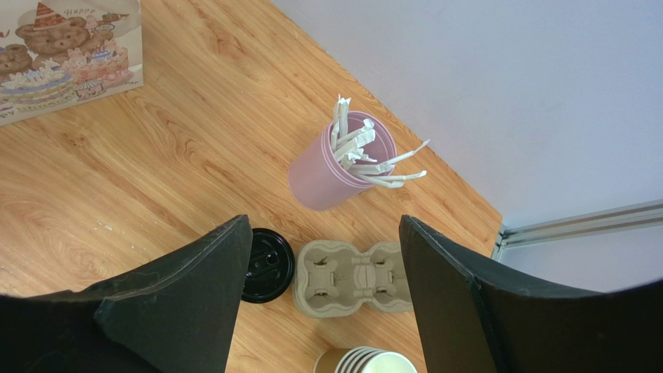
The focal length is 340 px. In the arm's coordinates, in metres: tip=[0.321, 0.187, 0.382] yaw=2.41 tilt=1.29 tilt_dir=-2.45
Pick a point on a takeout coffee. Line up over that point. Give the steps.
Takeout coffee: pixel (267, 266)
Going straight down, the gripper lands at: (210, 286)
Offset right in the image ≈ 0.058 m
Offset up in the image ≈ 0.022 m
Image right, in the arm's axes = (cos(yaw), sin(yaw)) = (cos(2.41), sin(2.41)) = (-0.744, 0.668)
Image up, in the arm's axes = (-sin(yaw), cos(yaw)) = (-0.668, -0.744)
Move = offset right × image right + offset up × image up = 0.058 × (-0.744, 0.668) + 0.022 × (-0.668, -0.744) = (-0.058, 0.022) m
Target = tip + move = (0.321, 0.187) + (-0.058, 0.022) = (0.263, 0.209) m
Length of the move = √((-0.058)² + 0.022²) = 0.062 m
Lined up to begin with (within 0.02 m)? 0.062 ≥ 0.02, so no
